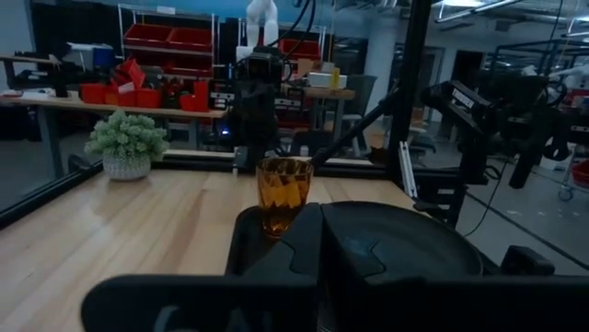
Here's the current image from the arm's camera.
For point (314, 89) and point (25, 19), whose distance to the camera is larger? Use a full sentence. Depth comparison of point (314, 89) and point (25, 19): the farther is point (25, 19).
Seen from the camera, which is farther off, point (286, 206) or point (20, 132)? Use a full sentence. Of point (286, 206) and point (20, 132), the more distant from the viewpoint is point (20, 132).
Estimate the true distance between point (314, 89) and point (25, 19). Give it in metres. No need to be exact. Use a full sentence. A string stretched from point (314, 89) to point (25, 19) would measure 4.6 meters.
Is point (378, 39) in front of point (214, 219), as seen from the camera? Nope.
